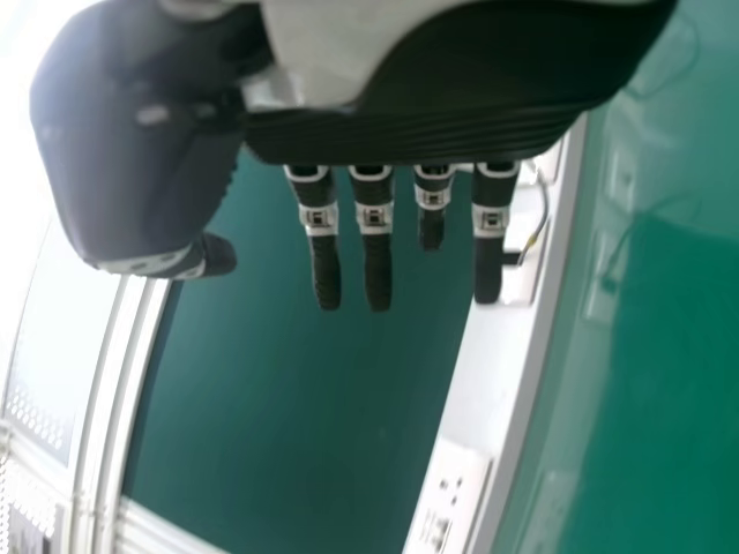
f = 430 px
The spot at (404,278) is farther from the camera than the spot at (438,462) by 94 mm.
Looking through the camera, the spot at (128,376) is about 592 mm away.
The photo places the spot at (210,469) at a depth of 555 mm.
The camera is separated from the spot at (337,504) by 534 mm.
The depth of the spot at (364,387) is 567 mm.
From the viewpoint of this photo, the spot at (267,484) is 546 mm away.
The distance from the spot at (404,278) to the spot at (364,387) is 157 mm.
